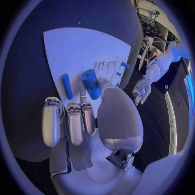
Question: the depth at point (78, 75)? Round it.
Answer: I'd estimate 12 cm.

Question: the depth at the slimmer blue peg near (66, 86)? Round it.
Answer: I'd estimate 10 cm.

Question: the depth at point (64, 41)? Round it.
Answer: I'd estimate 7 cm.

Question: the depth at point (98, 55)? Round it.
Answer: I'd estimate 13 cm.

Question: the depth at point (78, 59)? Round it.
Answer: I'd estimate 10 cm.

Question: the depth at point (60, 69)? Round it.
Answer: I'd estimate 9 cm.

